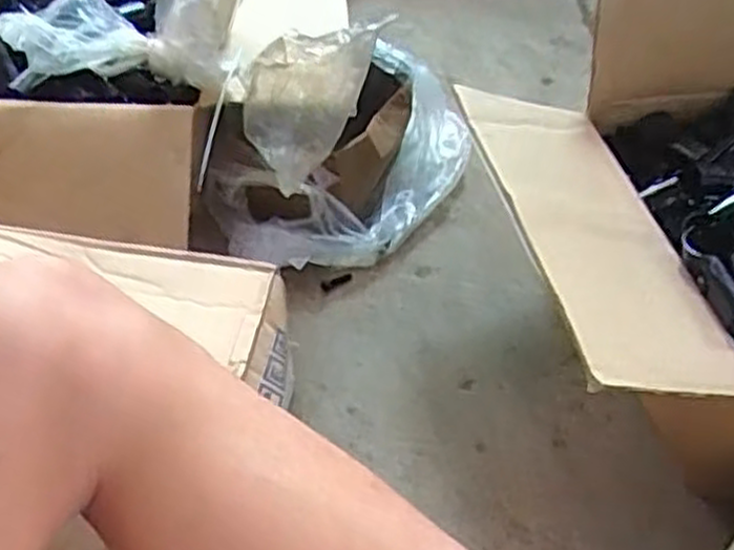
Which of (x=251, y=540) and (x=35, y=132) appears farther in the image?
(x=35, y=132)

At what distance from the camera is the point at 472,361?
2.350ft

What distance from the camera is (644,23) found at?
2.407 feet

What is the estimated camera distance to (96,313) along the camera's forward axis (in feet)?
1.380

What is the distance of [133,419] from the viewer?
0.402 metres

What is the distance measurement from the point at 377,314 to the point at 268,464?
1.107ft

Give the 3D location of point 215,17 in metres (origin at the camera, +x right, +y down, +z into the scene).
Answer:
(-0.137, -0.234, 0.744)

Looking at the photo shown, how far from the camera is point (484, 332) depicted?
0.741 metres

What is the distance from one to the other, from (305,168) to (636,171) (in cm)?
29.2

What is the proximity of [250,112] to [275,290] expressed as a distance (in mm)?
206

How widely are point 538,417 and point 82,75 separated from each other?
51.0 centimetres

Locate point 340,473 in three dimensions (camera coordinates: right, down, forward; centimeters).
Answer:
(-1.5, 10.8, 45.6)

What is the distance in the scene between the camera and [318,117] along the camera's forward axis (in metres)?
0.698

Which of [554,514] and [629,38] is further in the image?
[629,38]

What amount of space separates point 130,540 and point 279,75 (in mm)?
403

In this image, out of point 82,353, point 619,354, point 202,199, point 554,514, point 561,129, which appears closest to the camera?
point 82,353

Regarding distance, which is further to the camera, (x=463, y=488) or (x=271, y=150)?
(x=271, y=150)

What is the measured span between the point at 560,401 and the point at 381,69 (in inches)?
13.99

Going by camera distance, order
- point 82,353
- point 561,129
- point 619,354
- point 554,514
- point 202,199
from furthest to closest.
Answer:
point 202,199
point 561,129
point 554,514
point 619,354
point 82,353

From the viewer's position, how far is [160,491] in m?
0.408

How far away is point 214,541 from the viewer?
16.38 inches

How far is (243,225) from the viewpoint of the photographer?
78.7cm

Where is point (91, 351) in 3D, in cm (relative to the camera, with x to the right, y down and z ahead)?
(-13.5, 3.7, 40.1)
